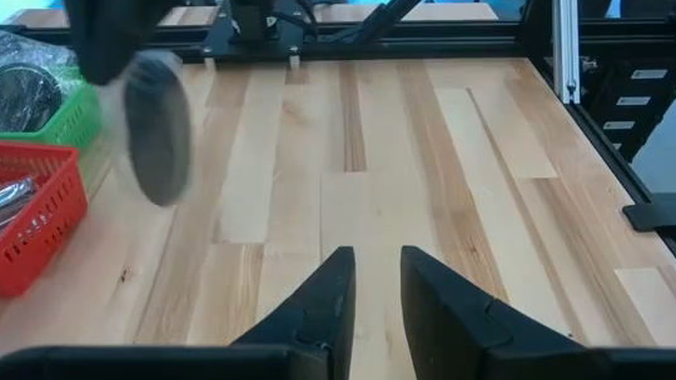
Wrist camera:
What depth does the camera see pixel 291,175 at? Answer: Estimated at 37.5 centimeters.
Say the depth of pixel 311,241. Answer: The depth is 32.1 centimeters.
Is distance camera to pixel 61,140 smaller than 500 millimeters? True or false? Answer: true
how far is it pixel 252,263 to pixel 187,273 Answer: I get 4.8 centimeters.
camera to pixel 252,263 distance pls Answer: It's about 30.8 centimeters away.
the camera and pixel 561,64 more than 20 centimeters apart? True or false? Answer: true
